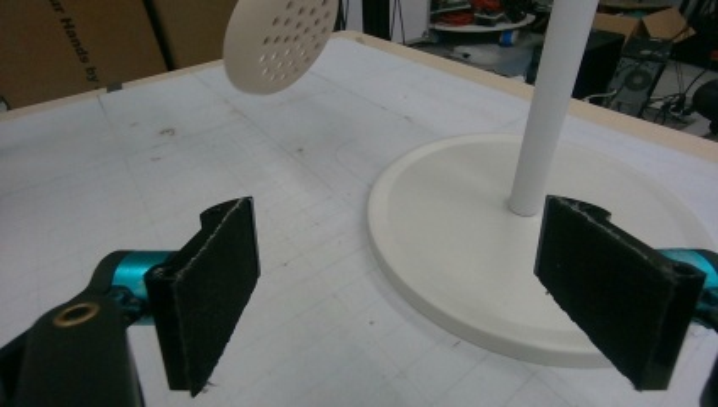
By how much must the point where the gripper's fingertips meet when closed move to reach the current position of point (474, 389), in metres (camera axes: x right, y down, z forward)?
(0.044, 0.078, 0.054)

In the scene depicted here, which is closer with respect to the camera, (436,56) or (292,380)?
(292,380)

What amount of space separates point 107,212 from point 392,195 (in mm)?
220

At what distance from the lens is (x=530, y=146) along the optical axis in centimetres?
21.3

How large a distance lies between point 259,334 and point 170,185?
17.8 centimetres

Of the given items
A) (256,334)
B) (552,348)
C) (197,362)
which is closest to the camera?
(197,362)

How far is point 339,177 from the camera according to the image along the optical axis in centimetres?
30.5

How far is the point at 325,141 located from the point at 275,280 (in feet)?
0.56

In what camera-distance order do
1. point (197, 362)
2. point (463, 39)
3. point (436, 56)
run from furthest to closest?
1. point (463, 39)
2. point (436, 56)
3. point (197, 362)

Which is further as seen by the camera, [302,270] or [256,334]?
[302,270]

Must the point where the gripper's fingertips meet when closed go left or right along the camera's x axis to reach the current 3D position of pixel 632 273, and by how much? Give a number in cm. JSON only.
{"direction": "right", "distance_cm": 4.3}

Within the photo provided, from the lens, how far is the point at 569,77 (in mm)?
185

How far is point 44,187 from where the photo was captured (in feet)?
1.04

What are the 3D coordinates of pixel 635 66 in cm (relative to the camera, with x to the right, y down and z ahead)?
(107.7, -52.8, 141.8)

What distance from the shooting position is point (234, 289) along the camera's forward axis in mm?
89

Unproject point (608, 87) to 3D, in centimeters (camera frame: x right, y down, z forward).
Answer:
(107.5, -49.6, 156.8)

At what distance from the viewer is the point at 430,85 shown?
0.45m

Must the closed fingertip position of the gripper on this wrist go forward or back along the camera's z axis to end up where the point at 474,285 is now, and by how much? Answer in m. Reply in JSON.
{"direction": "forward", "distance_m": 0.084}

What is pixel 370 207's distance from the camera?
253 mm

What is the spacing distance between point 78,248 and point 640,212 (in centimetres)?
37.8

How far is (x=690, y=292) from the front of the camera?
0.06 m

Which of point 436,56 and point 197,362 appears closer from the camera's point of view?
point 197,362

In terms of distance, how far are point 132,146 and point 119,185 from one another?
2.78 inches

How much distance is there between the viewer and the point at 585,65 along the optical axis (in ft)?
4.81

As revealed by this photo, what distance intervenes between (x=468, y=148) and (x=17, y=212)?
1.203 ft

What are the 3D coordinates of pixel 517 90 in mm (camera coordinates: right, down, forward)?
(184, -130, 426)

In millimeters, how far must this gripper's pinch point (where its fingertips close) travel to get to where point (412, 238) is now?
119
